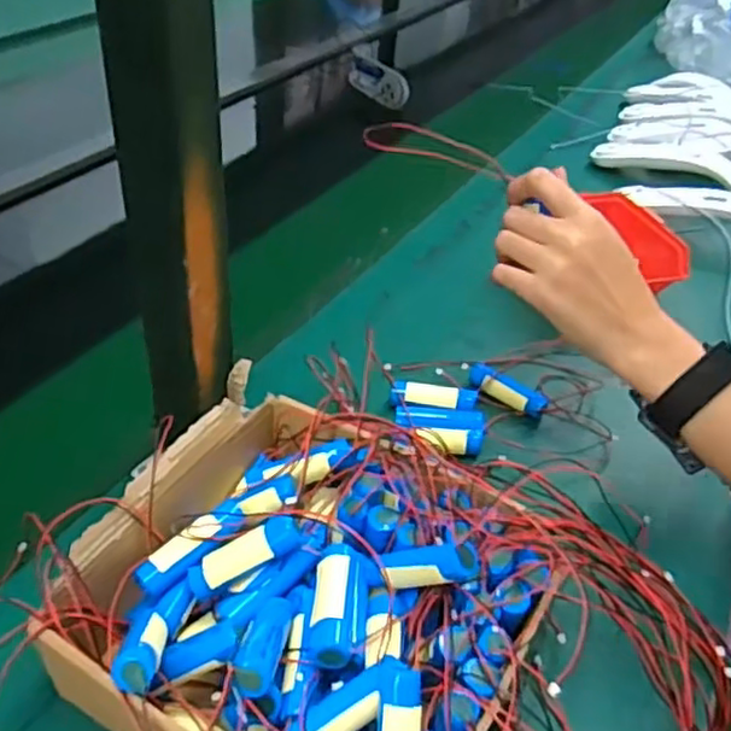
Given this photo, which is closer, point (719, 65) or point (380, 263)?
point (380, 263)

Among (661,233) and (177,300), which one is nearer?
(177,300)

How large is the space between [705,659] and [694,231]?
0.534 metres

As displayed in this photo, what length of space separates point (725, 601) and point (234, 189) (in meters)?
2.129

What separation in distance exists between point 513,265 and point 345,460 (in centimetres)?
17.0

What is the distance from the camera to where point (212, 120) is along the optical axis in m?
0.418

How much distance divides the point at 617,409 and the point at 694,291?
0.238 metres

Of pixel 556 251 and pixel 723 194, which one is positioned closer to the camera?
pixel 556 251

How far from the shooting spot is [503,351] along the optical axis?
27.28 inches

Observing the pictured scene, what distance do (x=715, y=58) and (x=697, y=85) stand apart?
0.151m

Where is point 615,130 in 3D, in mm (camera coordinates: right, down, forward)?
(341, -320, 1052)

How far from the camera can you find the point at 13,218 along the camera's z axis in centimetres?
178.3

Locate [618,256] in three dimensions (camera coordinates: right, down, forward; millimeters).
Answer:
(160, -69, 488)

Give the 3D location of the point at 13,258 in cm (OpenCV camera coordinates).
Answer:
(-82.9, -25.2, 182.1)

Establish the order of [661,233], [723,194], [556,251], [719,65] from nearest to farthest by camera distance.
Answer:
[556,251], [661,233], [723,194], [719,65]

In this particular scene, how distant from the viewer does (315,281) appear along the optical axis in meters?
0.764

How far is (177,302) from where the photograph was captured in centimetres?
46.3

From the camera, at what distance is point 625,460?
57.6 cm

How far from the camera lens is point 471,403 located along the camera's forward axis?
1.977 feet

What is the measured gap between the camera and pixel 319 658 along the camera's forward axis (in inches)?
14.40

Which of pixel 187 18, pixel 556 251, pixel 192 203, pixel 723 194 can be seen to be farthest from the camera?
pixel 723 194

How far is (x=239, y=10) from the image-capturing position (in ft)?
7.633

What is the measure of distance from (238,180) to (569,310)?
204.8cm
